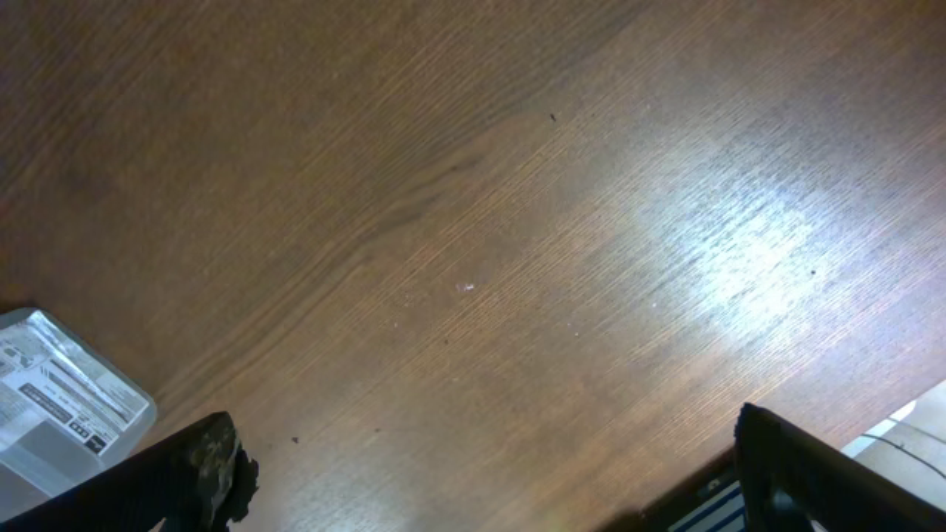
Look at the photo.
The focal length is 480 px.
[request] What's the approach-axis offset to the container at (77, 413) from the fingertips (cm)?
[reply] approx. 14.4 centimeters
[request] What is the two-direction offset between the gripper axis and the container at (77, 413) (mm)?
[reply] left: 231 millimeters, then down: 124 millimeters
